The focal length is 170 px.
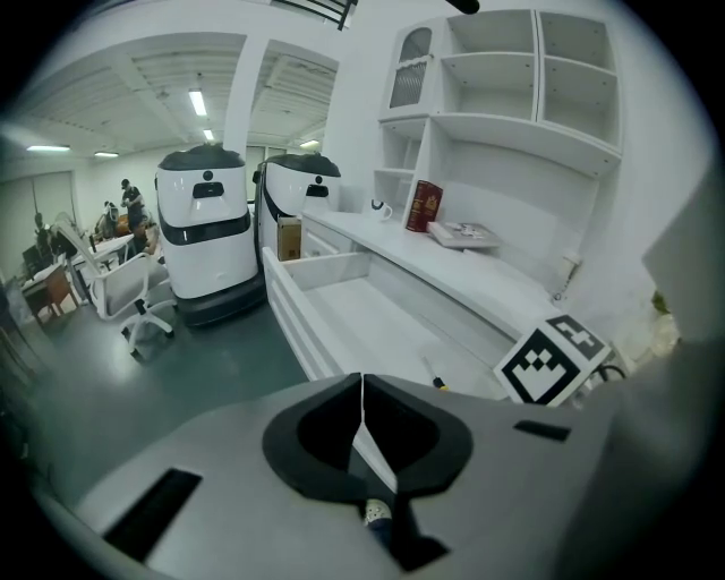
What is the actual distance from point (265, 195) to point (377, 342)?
1.247 metres

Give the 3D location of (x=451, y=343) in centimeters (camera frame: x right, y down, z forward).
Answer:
(20.3, 12.2, 34.6)

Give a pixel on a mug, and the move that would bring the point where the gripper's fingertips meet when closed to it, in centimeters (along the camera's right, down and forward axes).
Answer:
(380,209), offset (7.6, -40.2, 58.9)

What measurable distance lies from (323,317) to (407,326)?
0.609ft

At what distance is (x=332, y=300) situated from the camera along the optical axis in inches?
15.84

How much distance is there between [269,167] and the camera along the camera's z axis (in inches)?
36.64

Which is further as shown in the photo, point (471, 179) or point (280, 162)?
point (280, 162)

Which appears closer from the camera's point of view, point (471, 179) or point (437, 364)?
point (437, 364)

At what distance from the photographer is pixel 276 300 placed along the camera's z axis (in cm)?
31.1

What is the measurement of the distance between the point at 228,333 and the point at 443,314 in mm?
1199

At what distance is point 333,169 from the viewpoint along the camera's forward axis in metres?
1.067

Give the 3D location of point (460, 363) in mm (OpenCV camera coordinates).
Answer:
(203, 150, 303)

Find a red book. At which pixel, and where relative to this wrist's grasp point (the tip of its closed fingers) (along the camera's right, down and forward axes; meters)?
(424, 206), offset (0.271, -0.416, 0.571)

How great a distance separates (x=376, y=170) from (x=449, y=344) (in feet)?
2.797

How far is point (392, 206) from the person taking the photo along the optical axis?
964mm

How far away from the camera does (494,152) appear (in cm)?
51.5

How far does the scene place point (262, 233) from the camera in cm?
115.5

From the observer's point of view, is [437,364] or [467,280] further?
[467,280]

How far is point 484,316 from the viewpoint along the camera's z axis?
0.245m
